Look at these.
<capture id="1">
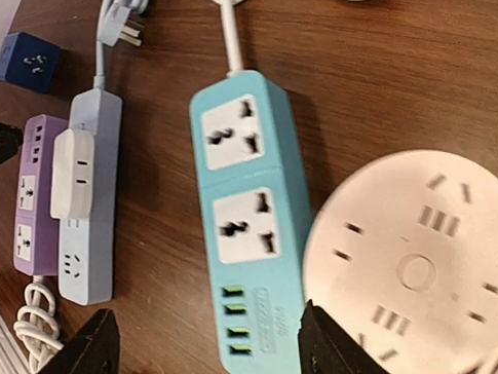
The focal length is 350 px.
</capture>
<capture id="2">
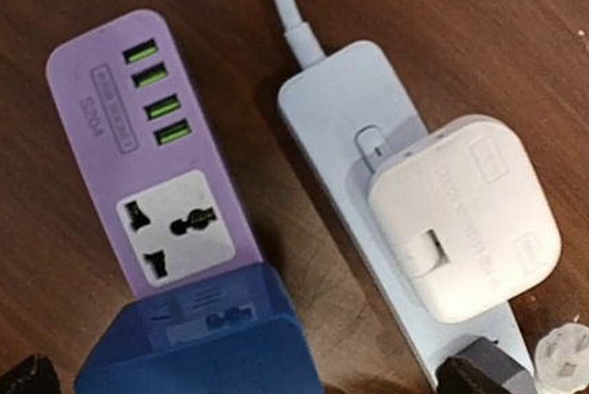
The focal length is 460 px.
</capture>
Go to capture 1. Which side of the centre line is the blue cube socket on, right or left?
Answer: Left
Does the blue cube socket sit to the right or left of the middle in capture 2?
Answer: Left
